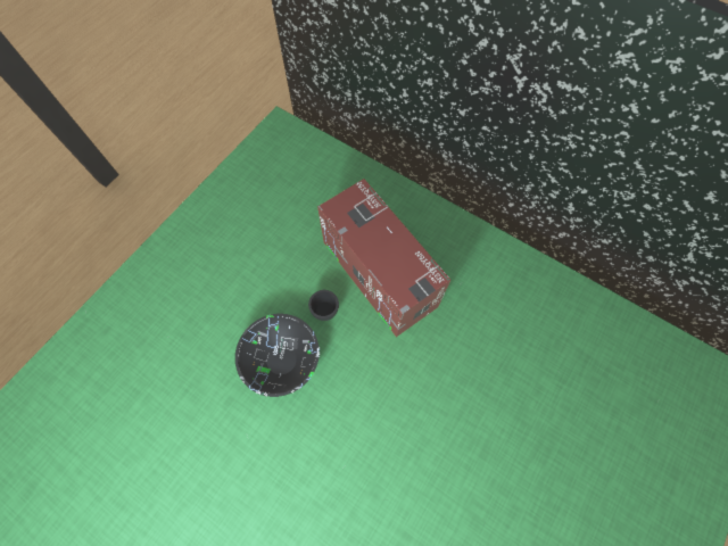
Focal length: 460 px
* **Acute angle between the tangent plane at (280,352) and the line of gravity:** 89 deg
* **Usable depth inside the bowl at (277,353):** 45 mm
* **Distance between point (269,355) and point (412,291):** 286 mm
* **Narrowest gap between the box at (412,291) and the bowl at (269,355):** 119 mm
